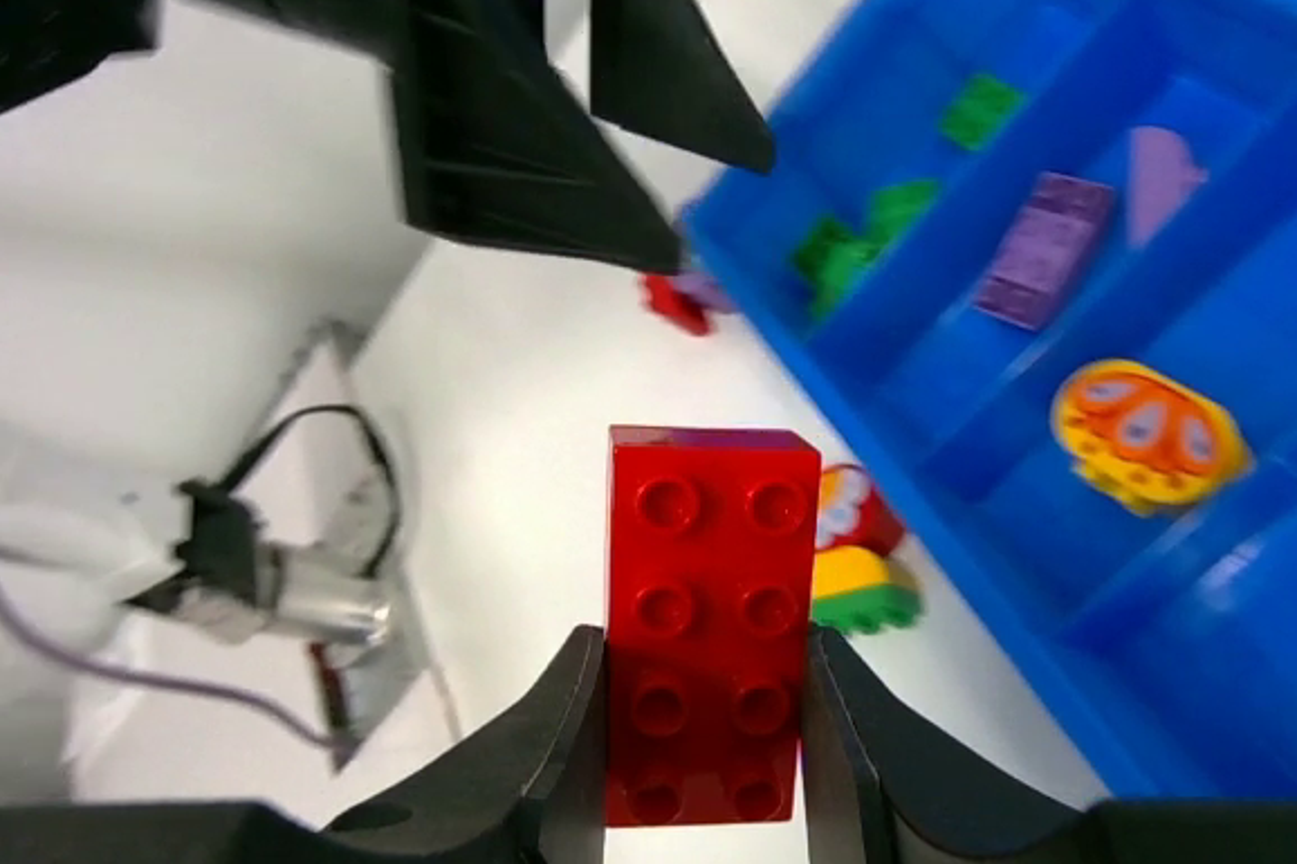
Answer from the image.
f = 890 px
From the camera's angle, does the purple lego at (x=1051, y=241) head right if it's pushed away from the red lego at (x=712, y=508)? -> yes
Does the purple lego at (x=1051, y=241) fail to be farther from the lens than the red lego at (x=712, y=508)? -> no
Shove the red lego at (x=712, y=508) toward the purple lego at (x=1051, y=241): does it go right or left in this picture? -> right
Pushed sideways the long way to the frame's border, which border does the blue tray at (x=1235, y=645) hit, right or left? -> left
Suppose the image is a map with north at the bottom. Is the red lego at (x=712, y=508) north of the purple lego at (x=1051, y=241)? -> yes
